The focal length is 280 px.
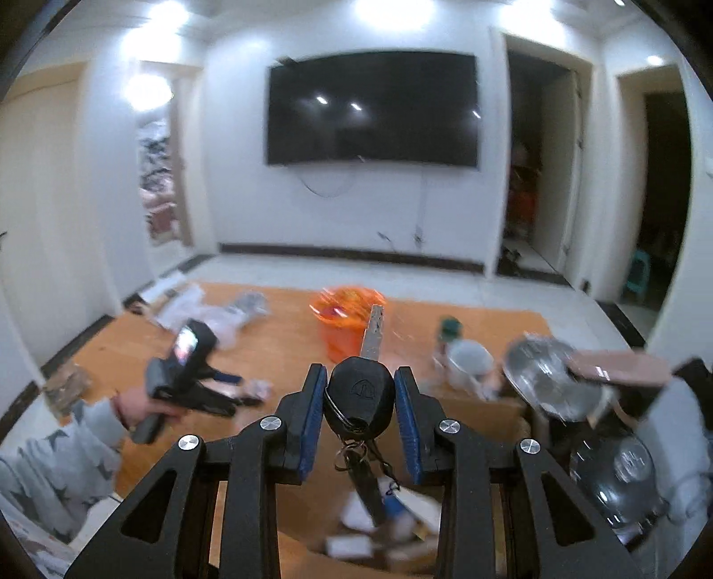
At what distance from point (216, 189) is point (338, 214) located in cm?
124.2

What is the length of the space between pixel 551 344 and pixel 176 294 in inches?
34.19

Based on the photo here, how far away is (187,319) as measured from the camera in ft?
1.784

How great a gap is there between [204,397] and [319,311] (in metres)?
0.255

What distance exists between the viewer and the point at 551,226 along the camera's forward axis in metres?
2.196

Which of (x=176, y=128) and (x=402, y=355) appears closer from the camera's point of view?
(x=402, y=355)

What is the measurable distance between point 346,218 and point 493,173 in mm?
1175

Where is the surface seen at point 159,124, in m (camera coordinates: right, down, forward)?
(-3.561, -3.259, 3.179)

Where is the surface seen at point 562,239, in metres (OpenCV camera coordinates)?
(1.918, -0.596, 1.973)

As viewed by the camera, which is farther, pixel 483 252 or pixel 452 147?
pixel 483 252

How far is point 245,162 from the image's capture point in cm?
200.0

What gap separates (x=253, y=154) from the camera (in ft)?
6.388

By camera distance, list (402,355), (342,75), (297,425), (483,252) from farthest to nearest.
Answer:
(483,252)
(342,75)
(402,355)
(297,425)

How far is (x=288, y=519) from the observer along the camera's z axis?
0.259 meters

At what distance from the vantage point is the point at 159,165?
354.1 cm

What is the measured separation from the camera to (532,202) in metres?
2.594

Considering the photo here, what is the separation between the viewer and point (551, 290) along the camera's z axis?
5.904 feet
